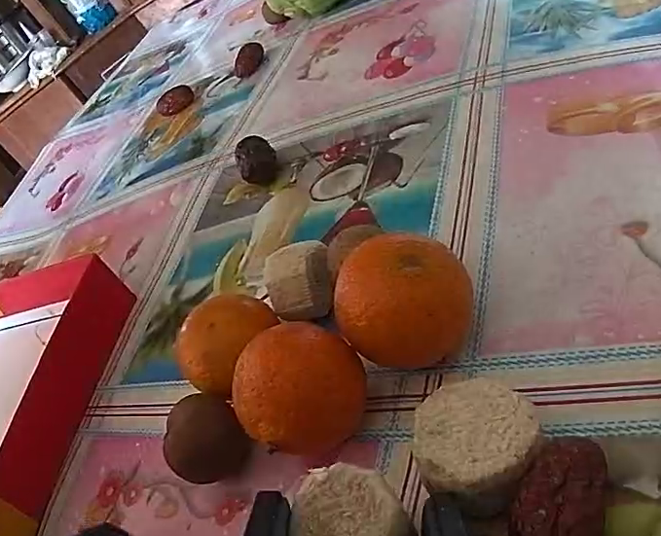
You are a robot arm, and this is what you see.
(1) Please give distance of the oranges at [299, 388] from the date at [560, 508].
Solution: Looks like 6.5 cm.
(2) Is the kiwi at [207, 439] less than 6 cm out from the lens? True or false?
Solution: false
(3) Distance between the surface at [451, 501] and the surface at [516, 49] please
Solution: It's about 20.6 cm.
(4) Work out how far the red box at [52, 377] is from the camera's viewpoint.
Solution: It's about 21.2 cm away.
